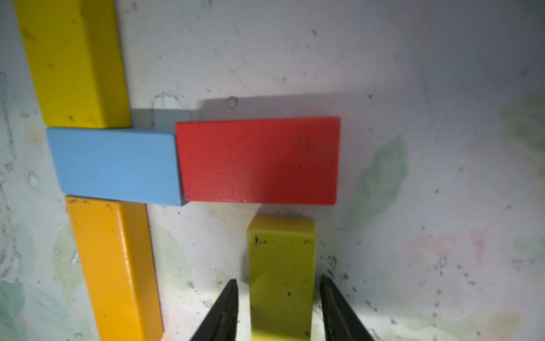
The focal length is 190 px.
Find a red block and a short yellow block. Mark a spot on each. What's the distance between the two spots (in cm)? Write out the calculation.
Red block: at (259, 161), depth ≈ 6.9 cm
Short yellow block: at (282, 251), depth ≈ 8.0 cm
Gap across the image ≈ 3.5 cm
Depth gap = 8.0 - 6.9 = 1.1 cm
Distance = √(gap across the image² + depth gap²) = √(3.5² + 1.1²) = 3.7 cm
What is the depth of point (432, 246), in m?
0.082
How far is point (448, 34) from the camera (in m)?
0.064
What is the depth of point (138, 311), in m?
0.101
